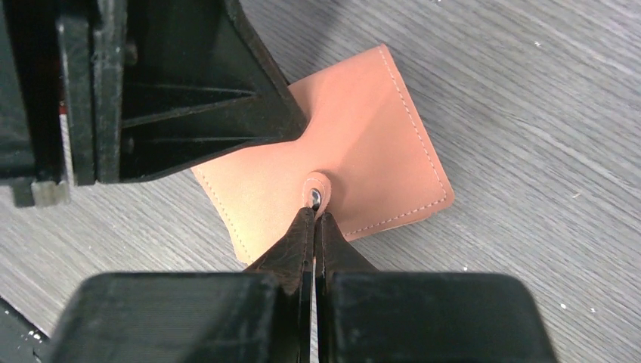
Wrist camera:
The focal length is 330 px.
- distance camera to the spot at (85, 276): 21.0 cm
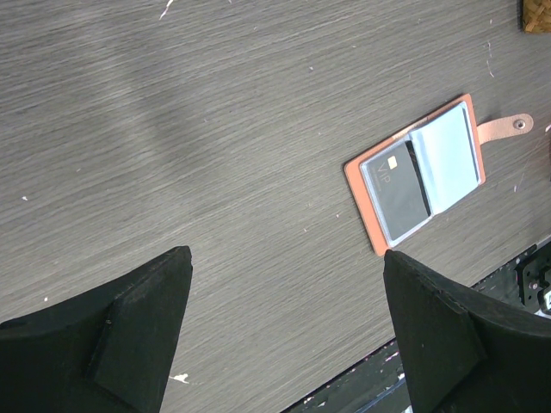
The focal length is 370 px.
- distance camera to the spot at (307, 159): 32.0 cm
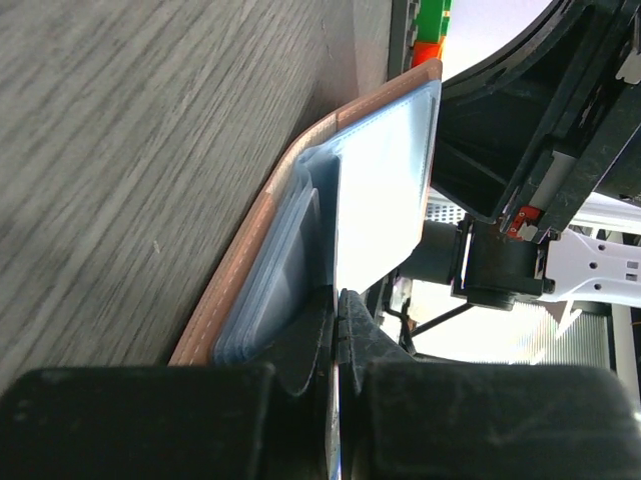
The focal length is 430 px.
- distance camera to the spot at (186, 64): 7.7 cm
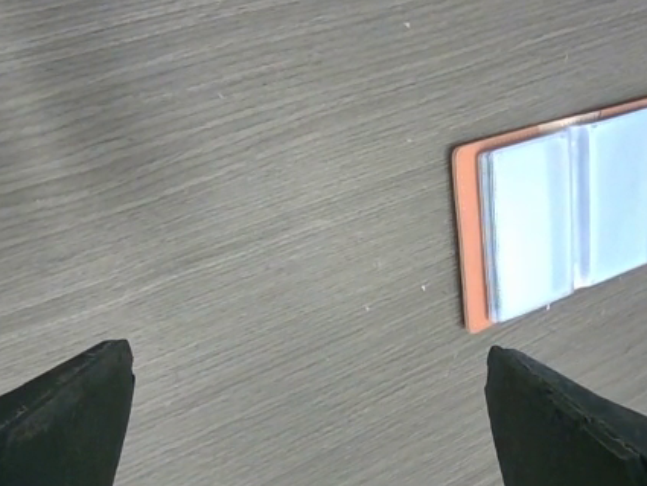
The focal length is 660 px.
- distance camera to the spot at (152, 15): 25.9 cm
